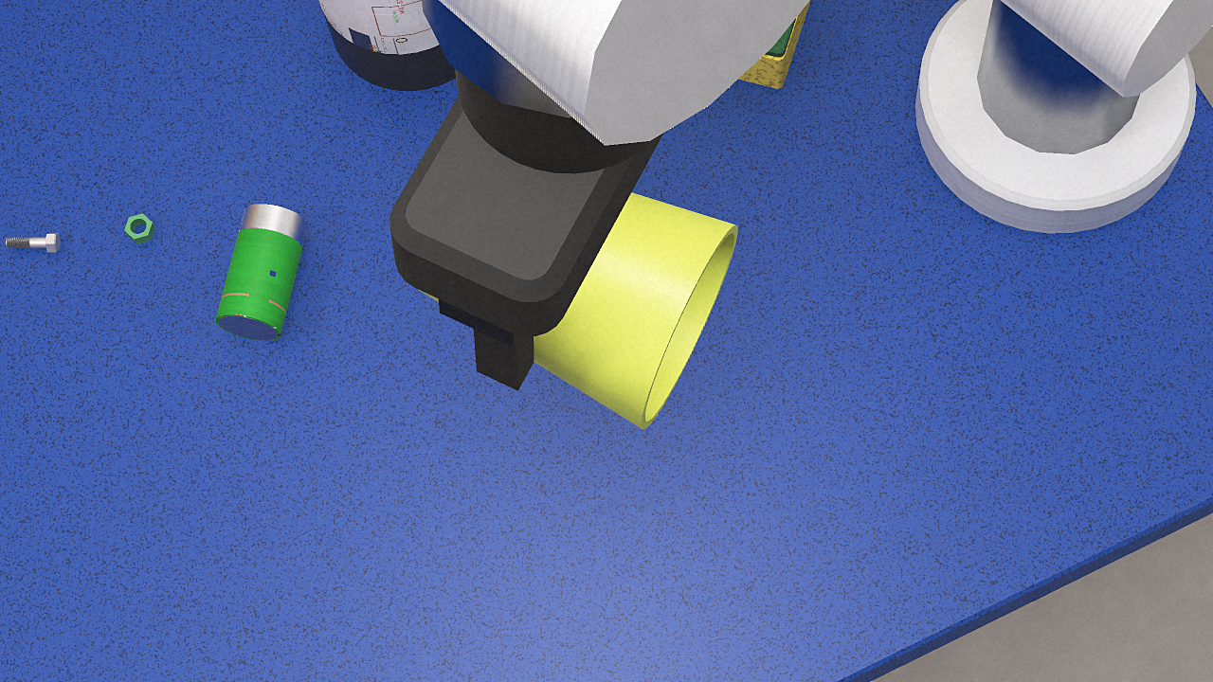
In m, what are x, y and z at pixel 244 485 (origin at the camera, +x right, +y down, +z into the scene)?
(-0.178, 0.071, 1.102)

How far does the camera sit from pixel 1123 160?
1102mm

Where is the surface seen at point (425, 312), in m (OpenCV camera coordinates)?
(-0.091, -0.015, 1.131)

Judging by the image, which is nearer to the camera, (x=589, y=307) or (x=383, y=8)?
(x=589, y=307)

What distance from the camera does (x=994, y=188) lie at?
1.10m

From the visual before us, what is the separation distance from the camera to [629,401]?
748 millimetres

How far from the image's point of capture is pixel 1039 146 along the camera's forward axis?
43.33 inches

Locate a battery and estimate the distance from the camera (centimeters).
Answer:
(262, 272), 110.8 centimeters

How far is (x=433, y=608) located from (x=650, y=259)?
1.256 ft

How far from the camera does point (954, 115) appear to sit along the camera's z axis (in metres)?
1.12

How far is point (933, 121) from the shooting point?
3.664 feet

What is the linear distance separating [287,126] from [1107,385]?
1.439 ft

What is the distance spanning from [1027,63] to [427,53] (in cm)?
30.5

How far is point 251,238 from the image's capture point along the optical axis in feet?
3.66

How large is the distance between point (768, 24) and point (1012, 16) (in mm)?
489

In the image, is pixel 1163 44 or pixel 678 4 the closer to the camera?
pixel 678 4

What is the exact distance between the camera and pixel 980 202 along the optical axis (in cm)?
111.9
